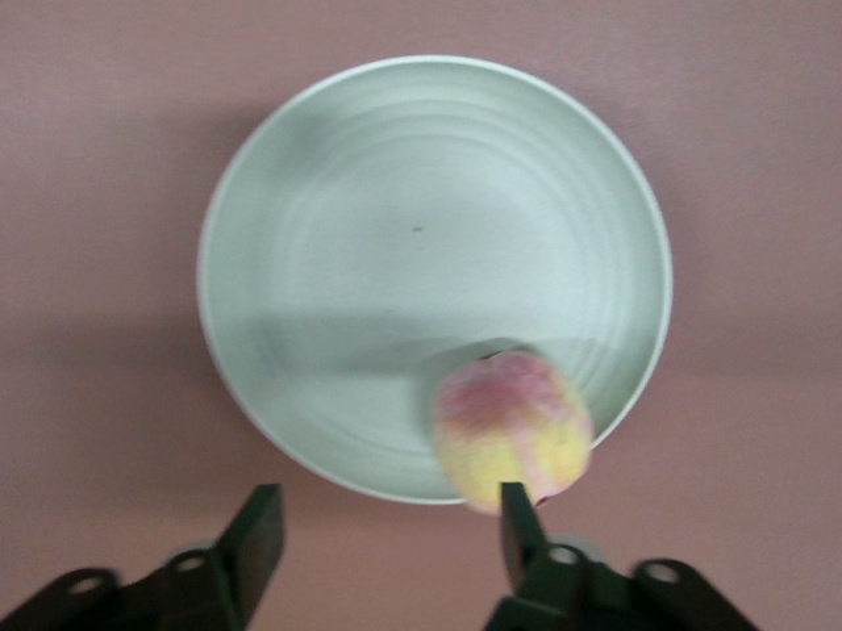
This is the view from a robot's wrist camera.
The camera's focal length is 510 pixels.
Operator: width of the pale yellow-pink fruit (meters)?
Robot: 0.070 m.
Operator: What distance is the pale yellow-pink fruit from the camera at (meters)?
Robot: 0.219 m.
